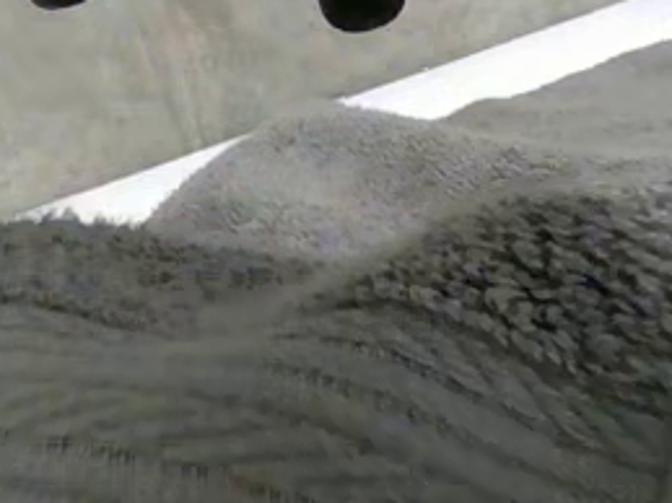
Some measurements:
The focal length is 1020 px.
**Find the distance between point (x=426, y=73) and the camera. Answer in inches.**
29.6 inches

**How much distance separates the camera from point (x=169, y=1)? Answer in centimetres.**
68.9 centimetres

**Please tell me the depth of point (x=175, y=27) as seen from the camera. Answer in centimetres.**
69.3 centimetres

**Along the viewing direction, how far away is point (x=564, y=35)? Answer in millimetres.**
773 millimetres

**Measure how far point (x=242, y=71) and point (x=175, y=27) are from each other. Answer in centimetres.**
5.6 centimetres

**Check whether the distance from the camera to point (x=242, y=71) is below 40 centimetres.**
no

